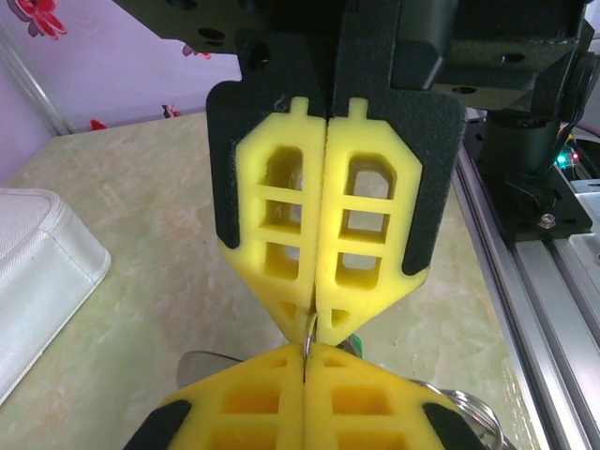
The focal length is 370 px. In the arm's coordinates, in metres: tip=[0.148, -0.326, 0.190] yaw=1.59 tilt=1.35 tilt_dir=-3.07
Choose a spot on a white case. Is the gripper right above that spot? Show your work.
White case: at (52, 262)
Spot straight below the gripper: (304, 339)
Offset right in the image: about -0.267 m
Offset up in the image: about 0.172 m
Image right, in the arm's axes = (cos(yaw), sin(yaw)) = (cos(1.59), sin(1.59)) = (-0.019, 1.000)
Image up, in the arm's axes = (-sin(yaw), cos(yaw)) = (-1.000, -0.019)
Move = offset right * image right + offset up * image up = -0.267 * (-0.019, 1.000) + 0.172 * (-1.000, -0.019) = (-0.167, -0.270) m
Target = tip + move = (0.148, -0.326) + (-0.167, -0.270) = (-0.019, -0.596) m
Distance to move = sqrt((-0.167)^2 + (-0.270)^2) = 0.317 m
Lined up (within 0.02 m)? 0.317 >= 0.02, so no
